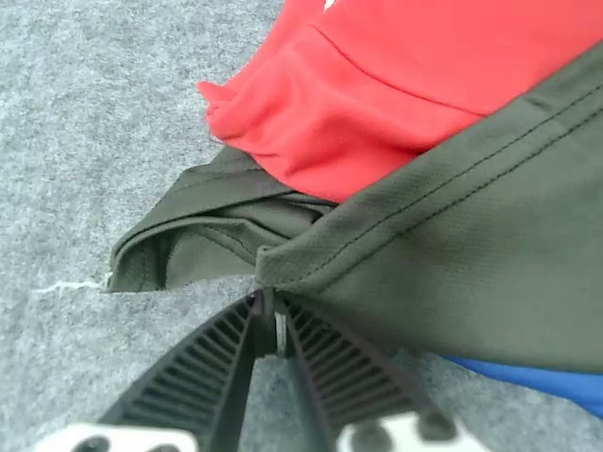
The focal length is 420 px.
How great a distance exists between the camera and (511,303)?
0.128 metres

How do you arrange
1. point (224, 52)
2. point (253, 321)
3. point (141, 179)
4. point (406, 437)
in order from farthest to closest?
point (224, 52) > point (141, 179) > point (253, 321) > point (406, 437)

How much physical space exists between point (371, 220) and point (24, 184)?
0.485 feet

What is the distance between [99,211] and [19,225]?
0.031 metres

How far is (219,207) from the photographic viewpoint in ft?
0.462

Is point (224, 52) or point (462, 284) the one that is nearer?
point (462, 284)

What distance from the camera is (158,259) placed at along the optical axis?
14.8 centimetres

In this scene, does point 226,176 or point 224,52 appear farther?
point 224,52

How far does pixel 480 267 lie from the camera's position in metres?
0.127

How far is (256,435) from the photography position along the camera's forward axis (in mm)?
146

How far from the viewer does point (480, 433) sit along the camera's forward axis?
150 millimetres

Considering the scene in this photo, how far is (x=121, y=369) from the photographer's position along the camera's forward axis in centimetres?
15.2

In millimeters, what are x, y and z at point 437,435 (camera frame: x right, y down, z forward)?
(24, 36, 74)

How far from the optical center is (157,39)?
21.6 cm

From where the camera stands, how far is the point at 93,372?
151 mm

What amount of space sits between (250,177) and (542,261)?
0.311ft

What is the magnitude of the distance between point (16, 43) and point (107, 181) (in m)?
0.097

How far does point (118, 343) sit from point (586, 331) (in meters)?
0.154

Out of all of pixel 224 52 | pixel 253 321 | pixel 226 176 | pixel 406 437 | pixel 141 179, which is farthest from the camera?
pixel 224 52

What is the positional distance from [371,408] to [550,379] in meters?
0.079

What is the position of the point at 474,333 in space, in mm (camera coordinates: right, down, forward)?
(53, 33, 130)

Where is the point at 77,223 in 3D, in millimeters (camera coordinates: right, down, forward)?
(-90, -1, 173)
